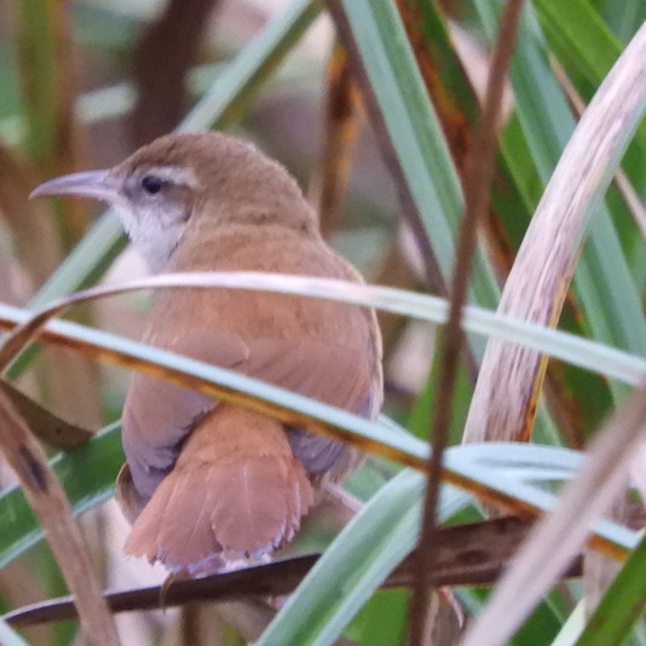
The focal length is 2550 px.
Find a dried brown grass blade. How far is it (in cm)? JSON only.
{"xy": [283, 576], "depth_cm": 56.6}
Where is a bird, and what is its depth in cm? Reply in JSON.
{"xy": [269, 338], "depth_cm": 75.3}
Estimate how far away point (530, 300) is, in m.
0.577
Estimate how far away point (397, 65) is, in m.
0.611
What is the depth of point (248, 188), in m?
0.890
